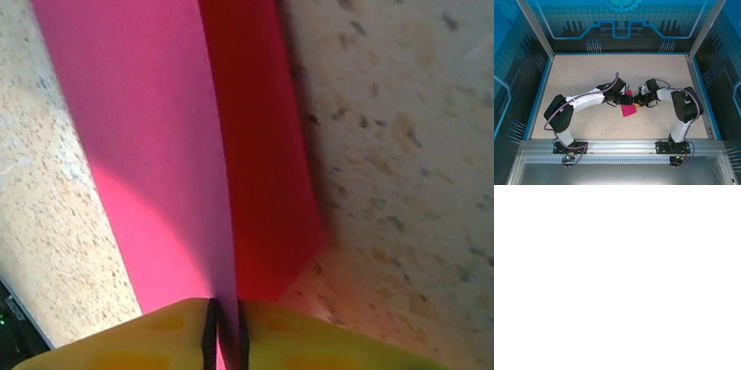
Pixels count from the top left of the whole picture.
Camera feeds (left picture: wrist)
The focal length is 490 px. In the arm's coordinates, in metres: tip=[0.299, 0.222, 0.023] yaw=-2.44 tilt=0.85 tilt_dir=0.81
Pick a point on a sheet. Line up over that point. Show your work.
Sheet: pixel (128, 85)
Where the gripper would land: (224, 321)
Gap right in the image ≈ -0.046 m
Gap up in the image ≈ 0.031 m
Image right, in the arm's axes = (cos(yaw), sin(yaw)) = (cos(-2.44), sin(-2.44)) = (-0.764, -0.645)
Image up, in the arm's axes = (-sin(yaw), cos(yaw)) = (0.645, -0.764)
Move = gap right × image right + gap up × image up = -0.046 × (-0.764, -0.645) + 0.031 × (0.645, -0.764) = (0.055, 0.006) m
Goal = tip + move = (0.299, 0.222) + (0.055, 0.006) = (0.354, 0.228) m
Distance to move = √(0.055² + 0.006²) = 0.055 m
Lined up before moving (within 0.02 m)? 0.055 ≥ 0.02, so no
